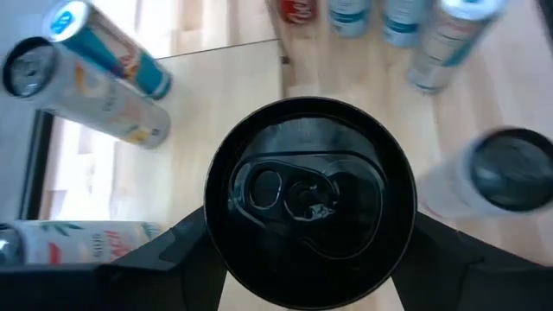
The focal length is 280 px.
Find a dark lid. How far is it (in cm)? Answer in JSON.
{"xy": [309, 217], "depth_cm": 7.4}
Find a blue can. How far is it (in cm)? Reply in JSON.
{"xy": [342, 13], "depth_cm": 34.2}
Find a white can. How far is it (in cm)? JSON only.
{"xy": [492, 181], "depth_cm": 17.5}
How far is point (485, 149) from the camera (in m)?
0.180
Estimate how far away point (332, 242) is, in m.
0.073
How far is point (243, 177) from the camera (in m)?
0.079
